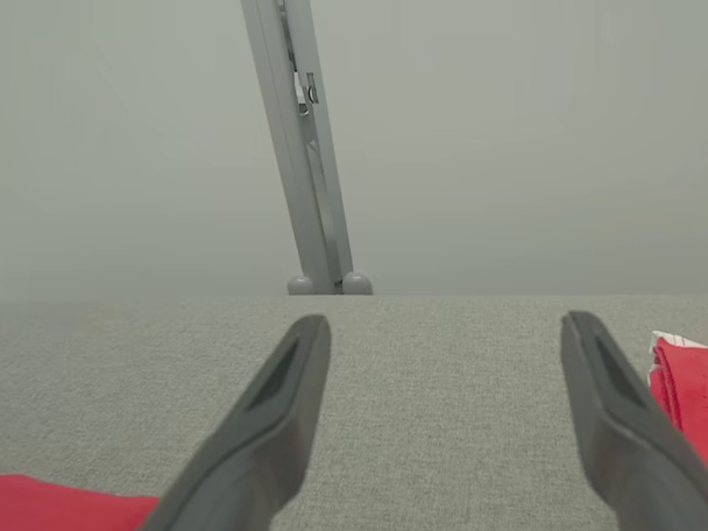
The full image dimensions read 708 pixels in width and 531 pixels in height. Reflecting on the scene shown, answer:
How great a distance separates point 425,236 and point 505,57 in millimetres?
235

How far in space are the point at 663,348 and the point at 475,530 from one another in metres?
0.13

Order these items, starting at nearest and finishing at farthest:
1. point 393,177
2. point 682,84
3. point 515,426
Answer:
point 515,426 < point 682,84 < point 393,177

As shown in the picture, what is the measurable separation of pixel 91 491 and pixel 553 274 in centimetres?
55.9

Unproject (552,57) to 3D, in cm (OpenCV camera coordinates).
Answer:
(20.8, -22.0, 59.0)

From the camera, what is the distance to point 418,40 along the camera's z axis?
0.62m

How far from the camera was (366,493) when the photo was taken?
270mm

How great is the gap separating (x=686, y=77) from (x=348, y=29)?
36.3 centimetres

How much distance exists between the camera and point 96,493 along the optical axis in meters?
0.29

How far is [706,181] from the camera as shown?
59.2 cm

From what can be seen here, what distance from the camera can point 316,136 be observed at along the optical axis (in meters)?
0.71

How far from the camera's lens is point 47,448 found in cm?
33.9

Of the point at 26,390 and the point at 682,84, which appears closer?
the point at 26,390

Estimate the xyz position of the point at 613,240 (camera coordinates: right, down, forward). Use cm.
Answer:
(30.9, -3.0, 65.5)

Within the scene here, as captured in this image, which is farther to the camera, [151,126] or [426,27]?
[151,126]

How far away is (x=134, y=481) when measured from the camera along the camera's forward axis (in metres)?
0.30

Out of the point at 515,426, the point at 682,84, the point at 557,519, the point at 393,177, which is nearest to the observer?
the point at 557,519

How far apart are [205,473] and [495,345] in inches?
12.50

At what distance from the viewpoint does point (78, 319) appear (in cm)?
50.3

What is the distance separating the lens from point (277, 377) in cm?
9.3

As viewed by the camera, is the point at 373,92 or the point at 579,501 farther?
the point at 373,92

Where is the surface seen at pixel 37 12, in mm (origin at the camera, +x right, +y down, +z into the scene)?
(-367, -296, 730)

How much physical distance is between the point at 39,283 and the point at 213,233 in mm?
318
